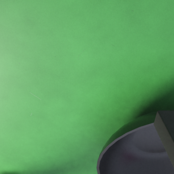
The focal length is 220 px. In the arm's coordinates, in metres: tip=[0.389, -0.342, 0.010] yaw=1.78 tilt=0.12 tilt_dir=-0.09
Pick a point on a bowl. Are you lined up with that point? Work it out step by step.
Bowl: pixel (136, 149)
Where the gripper would land: (74, 27)
Gap right in the image: about 0.090 m
Gap up in the image: about -0.175 m
Image right, in the arm's axes = (cos(yaw), sin(yaw)) = (cos(1.78), sin(1.78)) = (-0.208, 0.978)
Image up, in the arm's axes = (-sin(yaw), cos(yaw)) = (-0.978, -0.208)
Move = gap right * image right + gap up * image up = 0.090 * (-0.208, 0.978) + (-0.175) * (-0.978, -0.208) = (0.152, 0.124) m
New position = tip + move = (0.389, -0.342) + (0.152, 0.124) = (0.541, -0.218) m
Distance to move = sqrt(0.152^2 + 0.124^2) = 0.196 m
Lined up (within 0.02 m)? 0.196 >= 0.02, so no
